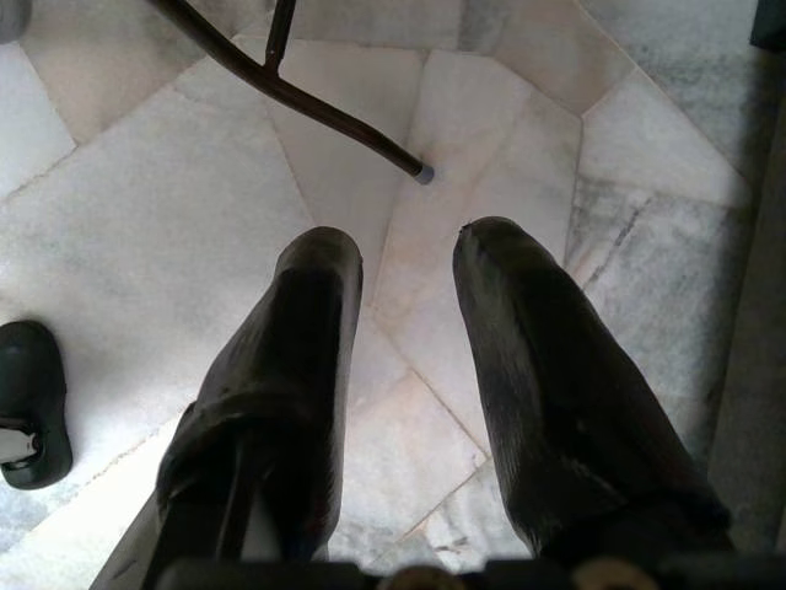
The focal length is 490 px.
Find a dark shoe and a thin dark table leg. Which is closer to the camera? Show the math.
Dark shoe: pixel (31, 400), depth ≈ 55.0 cm
Thin dark table leg: pixel (306, 97), depth ≈ 46.9 cm
Compare the depths: 46.9 < 55.0
Answer: thin dark table leg
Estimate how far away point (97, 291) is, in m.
0.600
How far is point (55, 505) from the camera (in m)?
0.597
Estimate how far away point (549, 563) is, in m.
0.064
